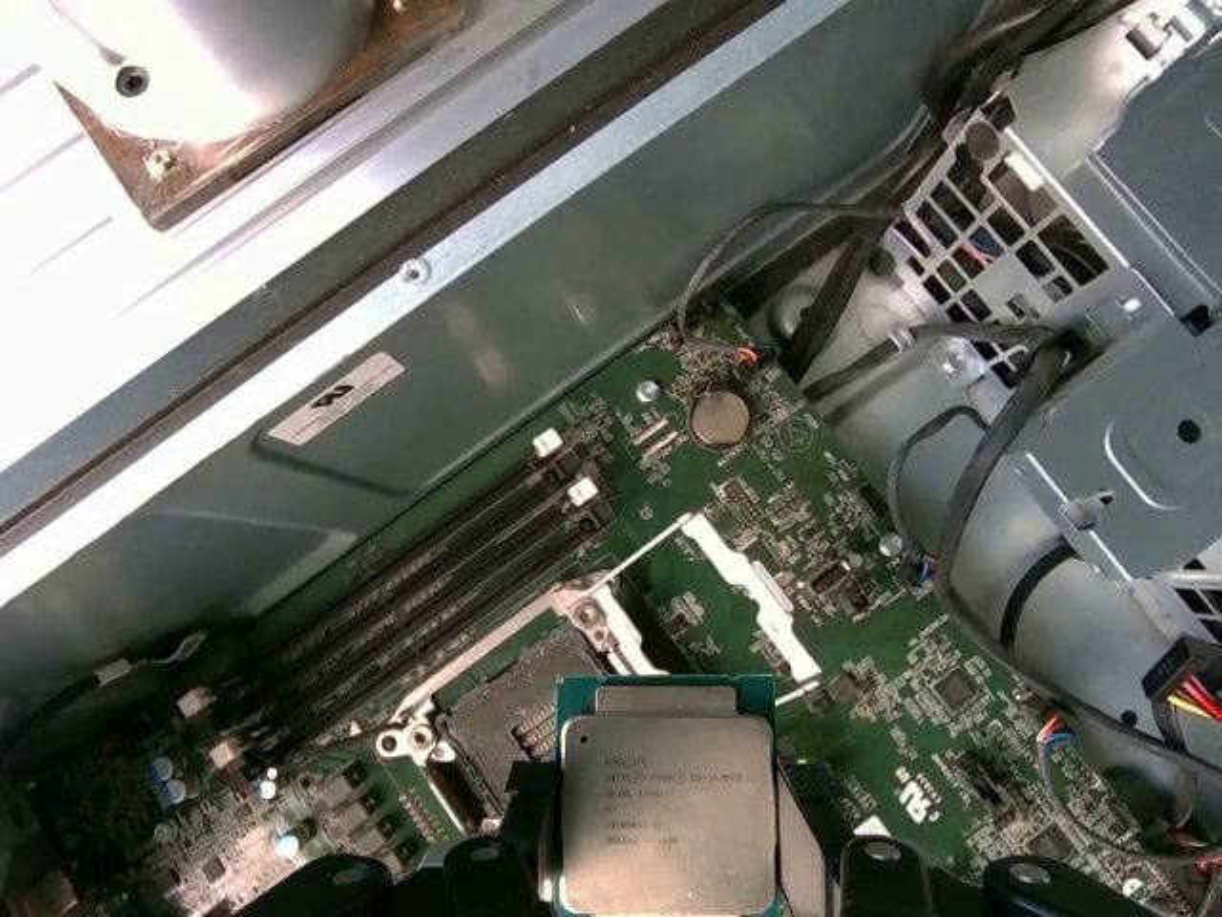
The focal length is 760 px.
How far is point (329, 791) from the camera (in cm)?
25.5
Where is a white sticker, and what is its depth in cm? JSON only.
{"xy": [379, 371], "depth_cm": 16.4}
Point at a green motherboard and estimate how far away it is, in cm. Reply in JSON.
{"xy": [684, 434], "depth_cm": 27.0}
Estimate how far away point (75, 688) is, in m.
0.216
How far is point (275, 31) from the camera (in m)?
0.285
